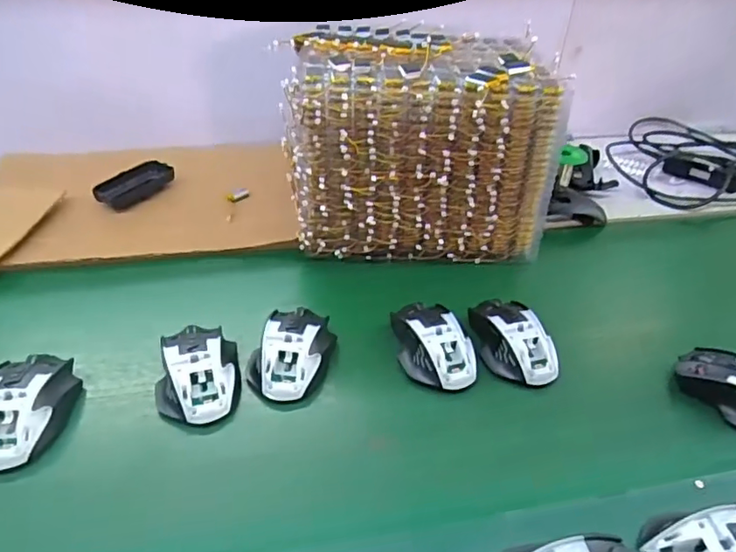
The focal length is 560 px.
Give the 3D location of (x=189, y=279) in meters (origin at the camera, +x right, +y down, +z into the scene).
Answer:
(-0.208, 0.005, 0.652)

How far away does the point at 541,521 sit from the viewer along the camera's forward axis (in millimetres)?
450

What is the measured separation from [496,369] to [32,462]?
42.7cm

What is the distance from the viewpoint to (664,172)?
100.2 cm

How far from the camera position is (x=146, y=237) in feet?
2.478

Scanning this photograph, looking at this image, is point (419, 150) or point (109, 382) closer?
point (109, 382)

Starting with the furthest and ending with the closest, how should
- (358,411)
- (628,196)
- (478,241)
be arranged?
(628,196) → (478,241) → (358,411)

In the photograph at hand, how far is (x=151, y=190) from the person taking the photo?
0.801m

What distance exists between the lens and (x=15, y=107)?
3.074ft

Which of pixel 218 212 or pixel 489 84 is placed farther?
pixel 218 212

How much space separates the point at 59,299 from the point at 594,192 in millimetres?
788

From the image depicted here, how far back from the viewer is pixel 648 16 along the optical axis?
3.260ft

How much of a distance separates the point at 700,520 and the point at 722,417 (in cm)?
17.6

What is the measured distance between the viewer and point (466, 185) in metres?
0.662

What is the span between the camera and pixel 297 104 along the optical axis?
60.2 centimetres

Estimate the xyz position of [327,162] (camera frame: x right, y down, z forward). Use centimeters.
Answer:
(-4.7, -13.2, 65.0)

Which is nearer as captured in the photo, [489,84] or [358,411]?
[358,411]

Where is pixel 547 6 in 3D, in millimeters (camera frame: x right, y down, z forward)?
(313, -470, 976)

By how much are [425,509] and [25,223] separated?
612 millimetres

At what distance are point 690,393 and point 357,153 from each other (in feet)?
1.416

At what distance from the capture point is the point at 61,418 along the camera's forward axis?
0.499 meters

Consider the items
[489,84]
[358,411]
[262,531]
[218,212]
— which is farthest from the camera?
[218,212]

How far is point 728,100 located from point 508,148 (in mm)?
755
